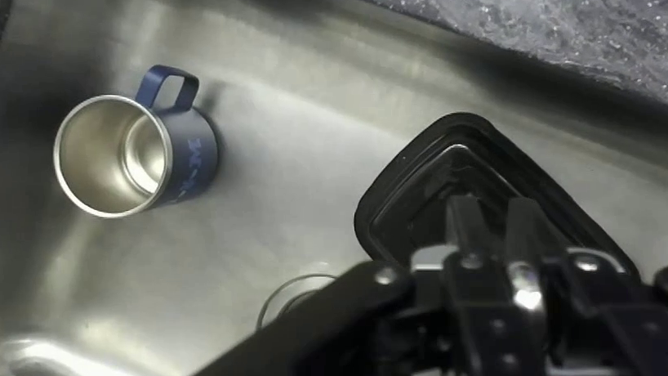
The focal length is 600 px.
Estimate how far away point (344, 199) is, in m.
0.537
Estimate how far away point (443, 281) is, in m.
0.125
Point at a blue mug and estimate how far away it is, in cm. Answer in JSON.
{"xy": [135, 151], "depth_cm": 54.0}
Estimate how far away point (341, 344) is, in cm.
10.0
